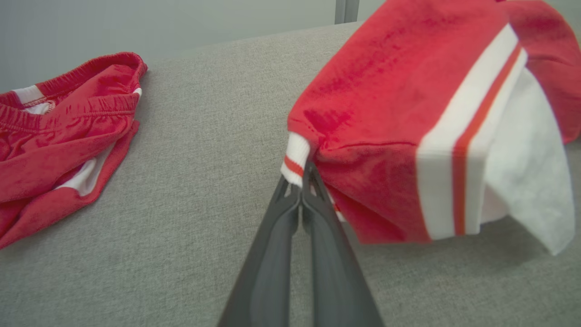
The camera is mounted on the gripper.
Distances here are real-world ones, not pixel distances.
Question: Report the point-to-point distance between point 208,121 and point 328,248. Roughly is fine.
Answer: about 180 millimeters

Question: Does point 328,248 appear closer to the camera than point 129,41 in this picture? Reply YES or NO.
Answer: YES

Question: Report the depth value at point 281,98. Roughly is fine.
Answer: about 224 millimeters

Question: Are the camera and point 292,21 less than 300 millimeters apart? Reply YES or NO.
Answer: NO

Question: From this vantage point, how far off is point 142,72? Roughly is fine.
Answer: about 260 millimeters

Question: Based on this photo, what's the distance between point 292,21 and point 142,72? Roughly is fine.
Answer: about 491 millimeters

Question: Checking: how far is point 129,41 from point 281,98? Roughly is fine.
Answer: about 570 millimeters

